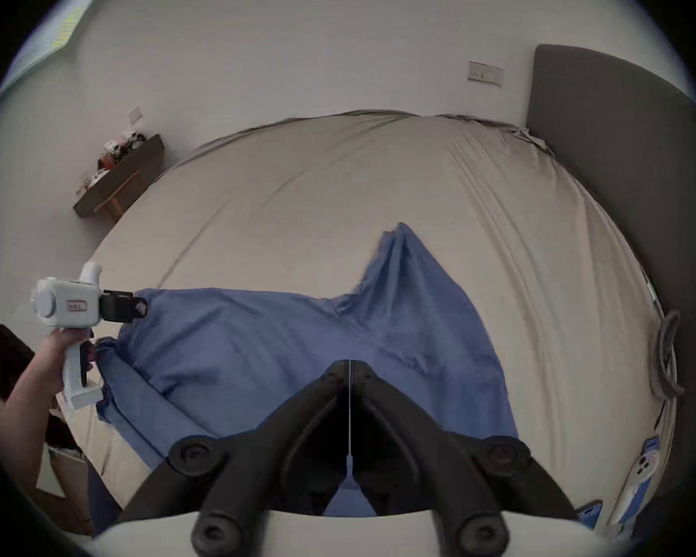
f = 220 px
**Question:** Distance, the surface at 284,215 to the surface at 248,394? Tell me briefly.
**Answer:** About 323 mm.

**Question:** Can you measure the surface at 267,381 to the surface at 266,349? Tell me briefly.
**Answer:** Looks like 41 mm.

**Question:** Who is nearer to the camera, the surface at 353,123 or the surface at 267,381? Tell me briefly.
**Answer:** The closer one is the surface at 267,381.

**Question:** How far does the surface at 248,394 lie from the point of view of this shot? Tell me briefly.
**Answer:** 220 mm, roughly.

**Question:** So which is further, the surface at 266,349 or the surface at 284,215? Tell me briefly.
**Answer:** It would be the surface at 284,215.

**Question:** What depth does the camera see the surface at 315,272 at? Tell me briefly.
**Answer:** 318 mm, roughly.

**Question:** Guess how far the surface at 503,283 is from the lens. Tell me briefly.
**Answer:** Around 266 mm.

